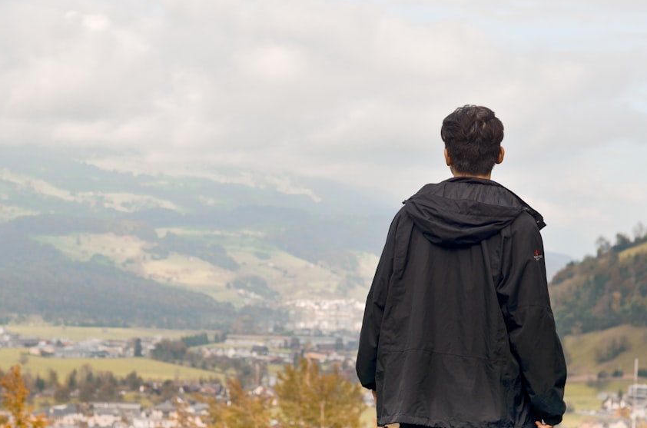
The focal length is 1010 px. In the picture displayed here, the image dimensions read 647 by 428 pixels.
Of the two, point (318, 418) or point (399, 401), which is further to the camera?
point (318, 418)

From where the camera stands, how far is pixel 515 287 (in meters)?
4.40

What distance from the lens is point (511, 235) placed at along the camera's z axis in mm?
4420

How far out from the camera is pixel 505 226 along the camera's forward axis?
4.42 meters

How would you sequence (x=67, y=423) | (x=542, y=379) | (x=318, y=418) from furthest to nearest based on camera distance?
(x=67, y=423)
(x=318, y=418)
(x=542, y=379)

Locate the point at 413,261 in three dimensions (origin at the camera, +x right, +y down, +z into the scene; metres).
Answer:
(0.40, 0.21, 4.50)

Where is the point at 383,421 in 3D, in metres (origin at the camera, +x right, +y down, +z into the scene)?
(0.27, 0.93, 4.54)

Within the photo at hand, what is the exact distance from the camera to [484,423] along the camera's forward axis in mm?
4368

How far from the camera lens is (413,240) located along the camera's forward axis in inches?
178

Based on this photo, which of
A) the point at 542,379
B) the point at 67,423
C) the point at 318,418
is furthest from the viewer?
the point at 67,423

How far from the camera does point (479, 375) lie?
4.41 metres

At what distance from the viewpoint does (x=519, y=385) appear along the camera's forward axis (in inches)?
175

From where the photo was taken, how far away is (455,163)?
4.67 meters

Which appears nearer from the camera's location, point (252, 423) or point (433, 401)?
point (433, 401)

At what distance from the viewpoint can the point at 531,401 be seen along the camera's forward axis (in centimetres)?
440

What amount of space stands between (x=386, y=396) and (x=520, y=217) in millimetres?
996

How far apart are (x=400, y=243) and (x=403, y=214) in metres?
0.14

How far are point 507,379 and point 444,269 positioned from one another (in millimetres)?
552

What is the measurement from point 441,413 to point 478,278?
0.61 m

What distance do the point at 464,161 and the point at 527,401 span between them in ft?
3.65

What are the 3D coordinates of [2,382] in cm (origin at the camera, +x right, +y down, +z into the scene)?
(-996, 522, 3118)

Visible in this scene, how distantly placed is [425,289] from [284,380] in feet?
81.5

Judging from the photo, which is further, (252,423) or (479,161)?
(252,423)
